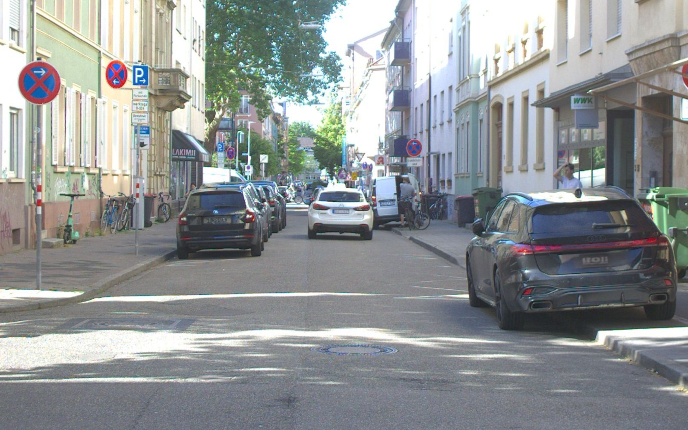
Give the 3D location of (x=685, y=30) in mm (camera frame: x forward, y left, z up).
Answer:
(23098, -5328, 2854)

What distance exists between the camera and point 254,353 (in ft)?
41.6

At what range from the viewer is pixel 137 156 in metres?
47.0

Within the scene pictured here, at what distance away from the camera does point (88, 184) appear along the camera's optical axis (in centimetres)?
3688

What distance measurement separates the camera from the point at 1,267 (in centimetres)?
2396

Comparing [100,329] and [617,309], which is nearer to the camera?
[100,329]

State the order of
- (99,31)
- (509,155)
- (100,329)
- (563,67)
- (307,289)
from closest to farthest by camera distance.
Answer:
(100,329)
(307,289)
(563,67)
(99,31)
(509,155)

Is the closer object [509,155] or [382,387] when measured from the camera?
[382,387]

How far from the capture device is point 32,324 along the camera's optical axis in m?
15.1

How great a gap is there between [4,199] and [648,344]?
548 inches

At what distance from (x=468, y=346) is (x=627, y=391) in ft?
9.36

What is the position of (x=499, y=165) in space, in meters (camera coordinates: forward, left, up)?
(49.07, -5.15, 1.64)

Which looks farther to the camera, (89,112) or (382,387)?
(89,112)

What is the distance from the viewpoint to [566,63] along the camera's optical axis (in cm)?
3471

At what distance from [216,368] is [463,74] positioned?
50.8 m

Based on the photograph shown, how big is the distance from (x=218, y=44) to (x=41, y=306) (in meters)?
61.8

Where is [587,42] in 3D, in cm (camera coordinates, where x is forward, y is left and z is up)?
(3200, -527, 370)

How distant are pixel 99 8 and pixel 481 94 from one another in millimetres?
16949

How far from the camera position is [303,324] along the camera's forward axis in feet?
50.2

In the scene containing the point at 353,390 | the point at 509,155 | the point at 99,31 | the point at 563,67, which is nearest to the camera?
the point at 353,390

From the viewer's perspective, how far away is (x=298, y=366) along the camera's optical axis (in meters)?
11.8

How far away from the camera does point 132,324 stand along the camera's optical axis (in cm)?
1492

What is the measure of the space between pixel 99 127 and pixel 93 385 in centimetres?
2822
